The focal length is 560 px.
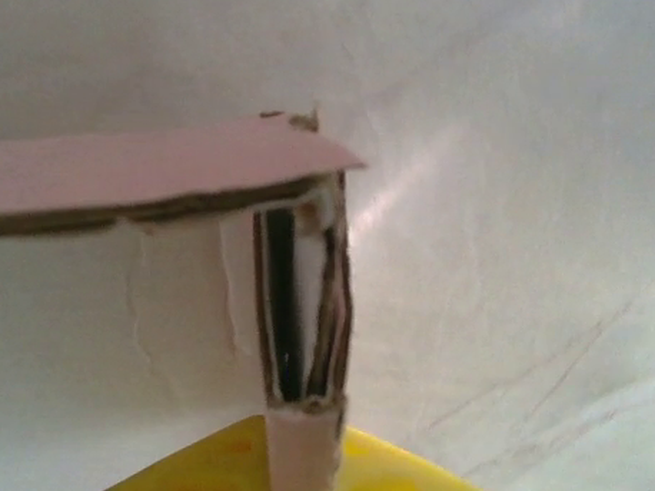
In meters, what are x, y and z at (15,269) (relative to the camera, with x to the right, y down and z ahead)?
(-0.057, 0.004, 0.098)

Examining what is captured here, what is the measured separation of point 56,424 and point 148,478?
2.38 inches

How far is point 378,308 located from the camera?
122 millimetres

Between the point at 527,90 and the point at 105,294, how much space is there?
8.7 cm

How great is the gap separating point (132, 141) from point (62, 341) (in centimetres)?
4.5

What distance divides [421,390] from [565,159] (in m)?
0.062

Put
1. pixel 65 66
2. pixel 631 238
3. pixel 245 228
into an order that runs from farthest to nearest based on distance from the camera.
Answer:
1. pixel 631 238
2. pixel 245 228
3. pixel 65 66

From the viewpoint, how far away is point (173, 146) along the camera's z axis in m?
0.092

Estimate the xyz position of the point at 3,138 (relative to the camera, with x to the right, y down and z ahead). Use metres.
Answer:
(-0.052, -0.017, 0.086)

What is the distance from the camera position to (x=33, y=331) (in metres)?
0.105

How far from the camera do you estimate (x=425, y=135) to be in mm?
104

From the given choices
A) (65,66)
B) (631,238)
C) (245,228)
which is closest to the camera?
(65,66)

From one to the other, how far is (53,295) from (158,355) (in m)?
0.025

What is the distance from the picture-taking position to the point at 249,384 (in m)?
0.125

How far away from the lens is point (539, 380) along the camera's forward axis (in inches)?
5.75

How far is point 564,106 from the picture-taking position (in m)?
0.108

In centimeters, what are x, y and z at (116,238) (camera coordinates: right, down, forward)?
(-3.8, -0.1, 9.9)

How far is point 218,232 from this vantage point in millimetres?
103

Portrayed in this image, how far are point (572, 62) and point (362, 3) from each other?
0.136ft

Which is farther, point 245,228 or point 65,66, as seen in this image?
point 245,228

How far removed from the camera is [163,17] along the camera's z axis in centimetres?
8.3

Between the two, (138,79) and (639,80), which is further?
(639,80)
